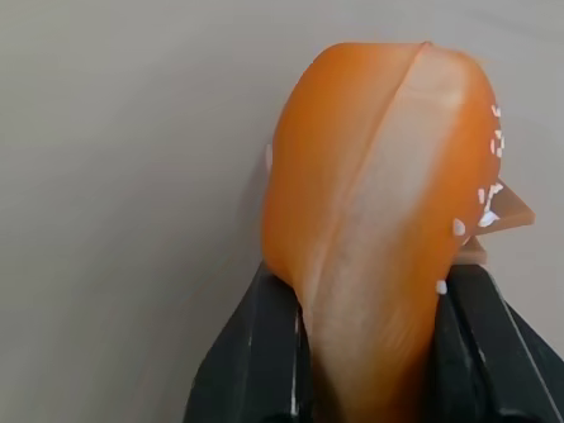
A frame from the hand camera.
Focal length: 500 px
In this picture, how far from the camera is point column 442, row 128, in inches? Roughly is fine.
3 inches
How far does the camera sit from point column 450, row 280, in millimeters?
71 millimeters
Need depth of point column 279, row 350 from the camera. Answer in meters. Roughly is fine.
0.06 meters
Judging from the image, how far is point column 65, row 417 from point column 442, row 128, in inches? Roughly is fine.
3 inches
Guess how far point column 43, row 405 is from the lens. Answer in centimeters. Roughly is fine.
10 centimeters
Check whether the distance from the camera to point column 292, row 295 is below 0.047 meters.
no
